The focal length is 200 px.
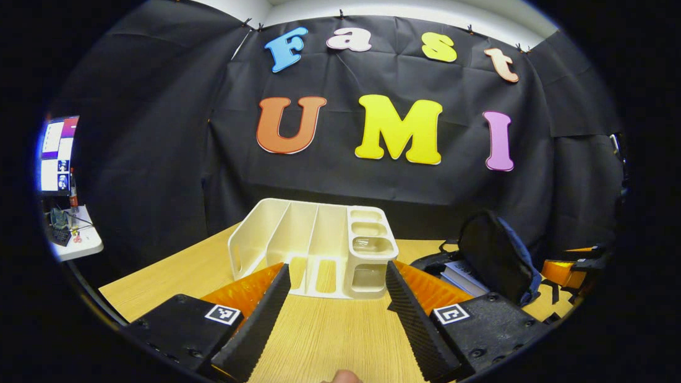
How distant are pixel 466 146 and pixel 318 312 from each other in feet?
2.568

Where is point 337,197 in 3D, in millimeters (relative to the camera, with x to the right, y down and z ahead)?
(-12, 24, 734)

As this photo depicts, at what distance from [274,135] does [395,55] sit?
0.677m

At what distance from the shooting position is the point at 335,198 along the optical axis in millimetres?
735

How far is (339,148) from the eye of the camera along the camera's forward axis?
28.48 inches

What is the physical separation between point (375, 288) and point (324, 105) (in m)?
0.728

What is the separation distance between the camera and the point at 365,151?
27.97 inches

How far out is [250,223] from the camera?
1.420 ft

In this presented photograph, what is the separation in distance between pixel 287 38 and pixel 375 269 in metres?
1.207

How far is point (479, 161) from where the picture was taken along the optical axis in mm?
631

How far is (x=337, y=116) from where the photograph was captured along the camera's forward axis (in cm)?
71.6

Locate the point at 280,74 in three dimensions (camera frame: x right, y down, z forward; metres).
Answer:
(-0.277, -0.610, 0.723)

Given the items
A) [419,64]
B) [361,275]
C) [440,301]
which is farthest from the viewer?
[419,64]

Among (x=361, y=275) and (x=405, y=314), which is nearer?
(x=405, y=314)

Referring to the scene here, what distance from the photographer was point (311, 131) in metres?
0.728

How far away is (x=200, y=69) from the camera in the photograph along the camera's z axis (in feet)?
1.855

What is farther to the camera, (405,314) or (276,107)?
(276,107)

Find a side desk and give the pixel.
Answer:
(82,240)
